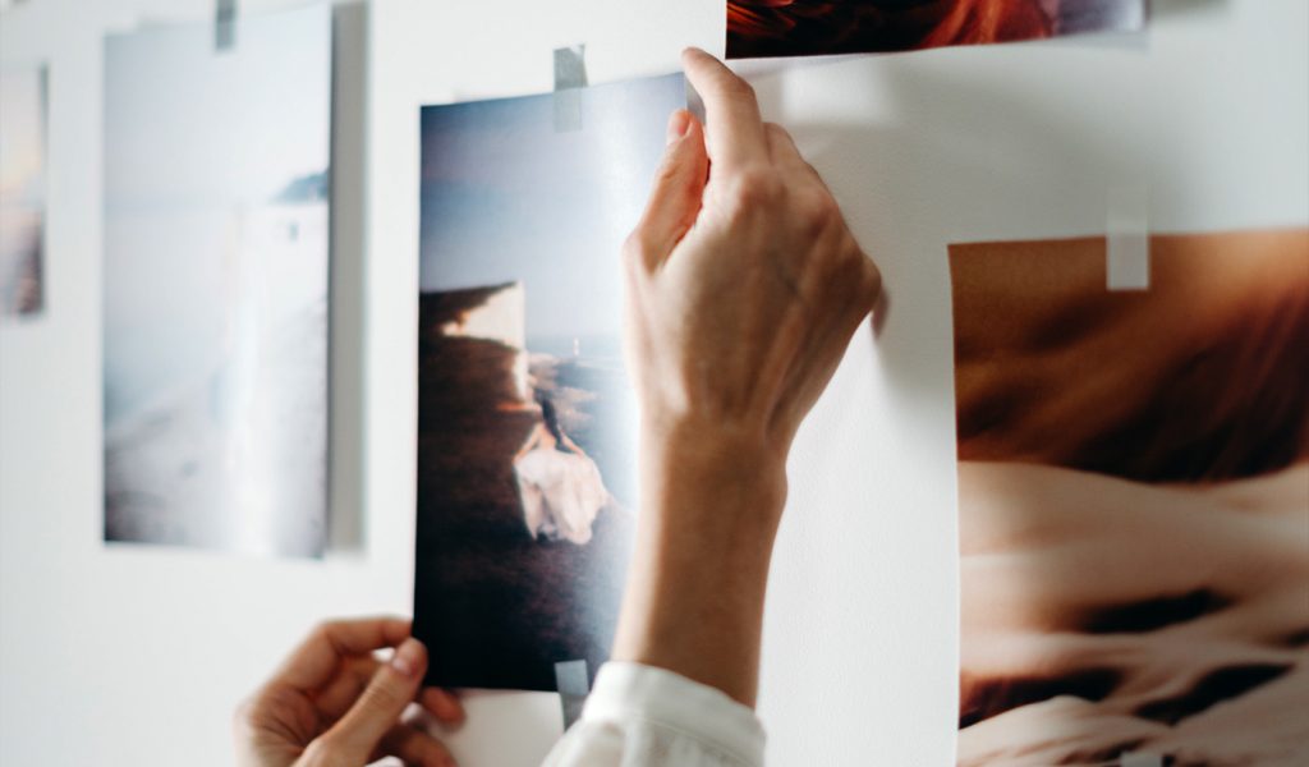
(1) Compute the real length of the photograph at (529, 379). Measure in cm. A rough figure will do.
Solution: The maximum extent of the photograph at (529, 379) is roughly 33 centimetres.
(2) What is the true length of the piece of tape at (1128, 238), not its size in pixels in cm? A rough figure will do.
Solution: The estimate for the length of the piece of tape at (1128, 238) is 5 centimetres.
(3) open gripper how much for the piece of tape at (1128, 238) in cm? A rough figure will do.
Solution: The piece of tape at (1128, 238) is roughly 2 centimetres across.
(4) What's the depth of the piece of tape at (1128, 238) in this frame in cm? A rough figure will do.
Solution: The estimated depth of the piece of tape at (1128, 238) from the camera is 49 centimetres.
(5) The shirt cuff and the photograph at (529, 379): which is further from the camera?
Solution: Given the shirt cuff and the photograph at (529, 379), the farther one from the lens is the photograph.
